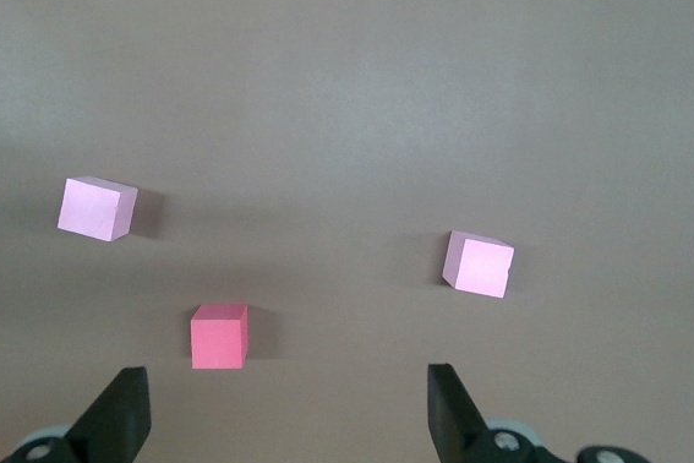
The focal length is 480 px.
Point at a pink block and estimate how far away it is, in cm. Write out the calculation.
Location: (96, 210)
Opposite edges: (91, 236), (103, 180)
Span in pixels = √((103 − 91)² + (236 − 180)²) = 57 px
Physical span ≈ 6.7 cm
Depth = focal length × physical span ÷ span in pixels = 480 × 6.7 ÷ 57 = 56.4 cm
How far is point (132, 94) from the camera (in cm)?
58.6
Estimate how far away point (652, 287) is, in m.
0.619
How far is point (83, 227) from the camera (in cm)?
54.0
